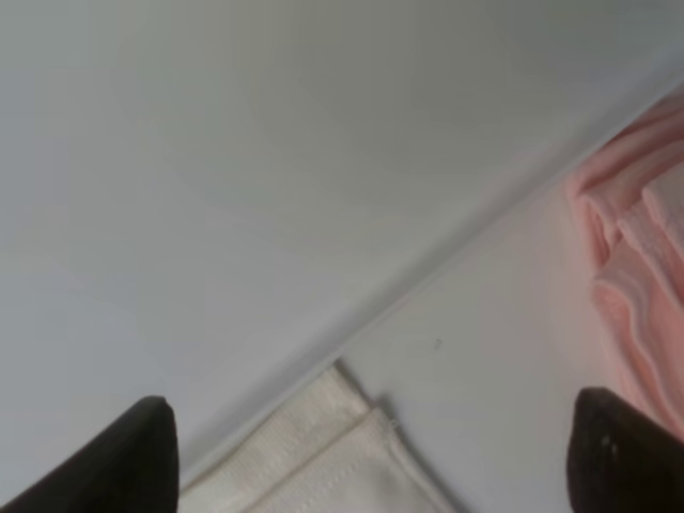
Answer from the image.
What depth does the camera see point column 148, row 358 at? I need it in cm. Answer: ~20.7 centimeters
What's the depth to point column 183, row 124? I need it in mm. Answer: ~201 millimeters
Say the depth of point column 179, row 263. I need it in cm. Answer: ~20.6 centimeters
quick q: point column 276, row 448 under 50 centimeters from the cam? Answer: yep
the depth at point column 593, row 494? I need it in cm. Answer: ~11.2 centimeters
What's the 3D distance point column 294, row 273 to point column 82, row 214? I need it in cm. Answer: ~6.8 centimeters
